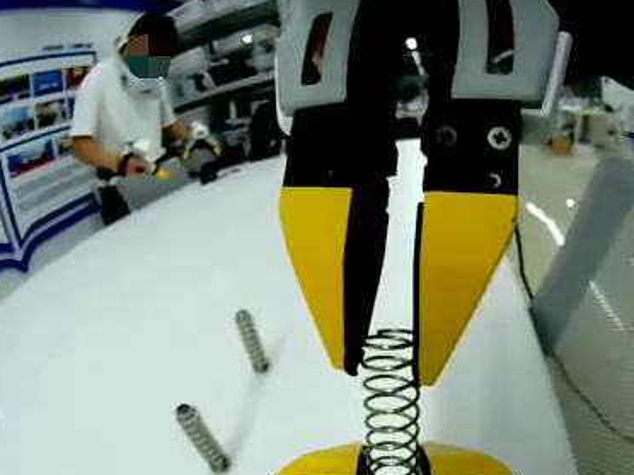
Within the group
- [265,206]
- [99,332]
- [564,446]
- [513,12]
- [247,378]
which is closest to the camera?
[513,12]

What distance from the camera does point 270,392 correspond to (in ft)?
0.888

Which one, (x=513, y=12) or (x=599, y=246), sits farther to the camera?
(x=599, y=246)

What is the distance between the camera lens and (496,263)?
6.9cm

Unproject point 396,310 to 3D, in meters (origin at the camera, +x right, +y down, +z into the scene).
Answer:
(0.077, 0.072, 0.343)

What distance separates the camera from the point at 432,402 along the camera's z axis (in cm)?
22.4

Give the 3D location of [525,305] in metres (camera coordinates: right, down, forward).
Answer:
(0.199, 0.063, 0.301)

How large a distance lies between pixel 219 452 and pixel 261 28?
10.630 ft

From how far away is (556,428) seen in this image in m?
0.170

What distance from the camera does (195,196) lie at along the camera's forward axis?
121.5 cm

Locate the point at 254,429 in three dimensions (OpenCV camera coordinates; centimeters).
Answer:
(-5.1, 13.8, 23.5)

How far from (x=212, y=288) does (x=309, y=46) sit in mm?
427

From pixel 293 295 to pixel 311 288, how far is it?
1.091 feet

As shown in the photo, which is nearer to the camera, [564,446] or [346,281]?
[346,281]

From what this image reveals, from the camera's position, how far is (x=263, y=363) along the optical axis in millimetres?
295

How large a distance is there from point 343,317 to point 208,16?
2677mm

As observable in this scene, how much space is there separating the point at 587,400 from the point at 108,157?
1.424m

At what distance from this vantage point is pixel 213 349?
343 mm

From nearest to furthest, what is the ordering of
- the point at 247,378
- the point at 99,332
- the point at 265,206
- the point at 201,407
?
the point at 201,407 → the point at 247,378 → the point at 99,332 → the point at 265,206

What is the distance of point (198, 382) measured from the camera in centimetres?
29.9

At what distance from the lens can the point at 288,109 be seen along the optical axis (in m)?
0.095

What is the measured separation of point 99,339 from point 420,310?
474 mm
